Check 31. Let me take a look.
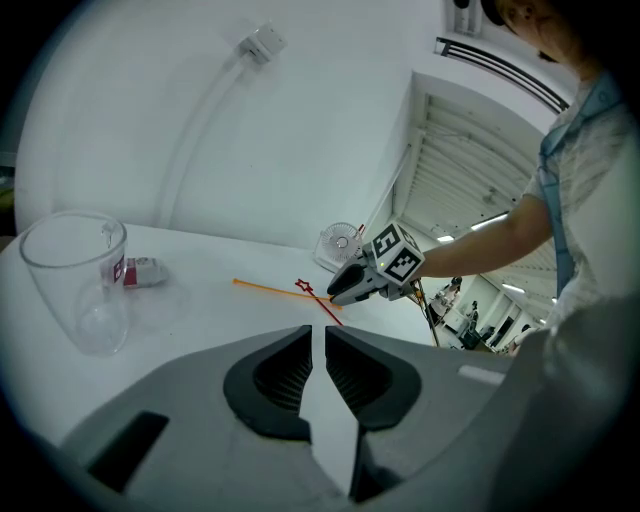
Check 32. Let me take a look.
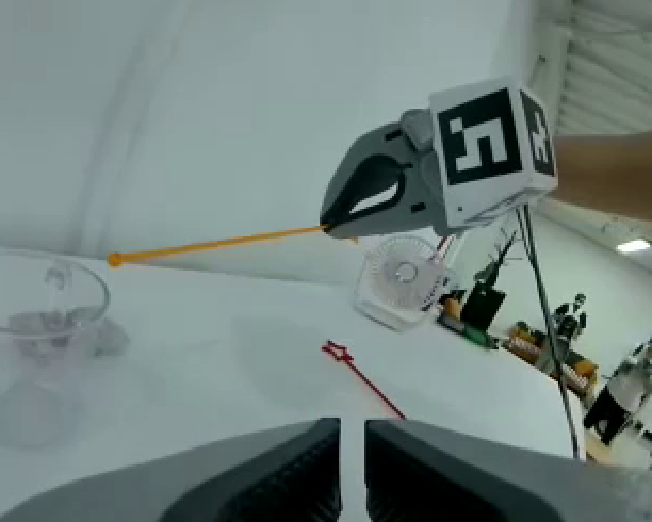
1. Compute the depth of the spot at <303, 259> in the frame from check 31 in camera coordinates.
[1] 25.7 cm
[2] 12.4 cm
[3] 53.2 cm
3
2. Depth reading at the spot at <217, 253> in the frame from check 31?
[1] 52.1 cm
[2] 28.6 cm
2
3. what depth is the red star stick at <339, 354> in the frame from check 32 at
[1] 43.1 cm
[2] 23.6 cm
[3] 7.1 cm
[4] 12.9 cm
1
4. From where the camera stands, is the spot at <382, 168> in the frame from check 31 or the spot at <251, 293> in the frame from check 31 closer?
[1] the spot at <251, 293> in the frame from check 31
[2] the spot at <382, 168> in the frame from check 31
1
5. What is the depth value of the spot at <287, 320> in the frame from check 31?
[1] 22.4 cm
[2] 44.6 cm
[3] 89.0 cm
1
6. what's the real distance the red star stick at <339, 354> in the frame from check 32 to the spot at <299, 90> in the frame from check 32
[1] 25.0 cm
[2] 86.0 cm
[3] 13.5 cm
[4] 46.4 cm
4
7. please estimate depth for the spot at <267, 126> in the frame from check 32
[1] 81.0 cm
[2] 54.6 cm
2
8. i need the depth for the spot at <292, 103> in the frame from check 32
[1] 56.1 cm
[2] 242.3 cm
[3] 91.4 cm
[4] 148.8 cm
1
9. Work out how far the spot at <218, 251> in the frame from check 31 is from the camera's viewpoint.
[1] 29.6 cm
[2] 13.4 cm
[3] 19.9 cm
1
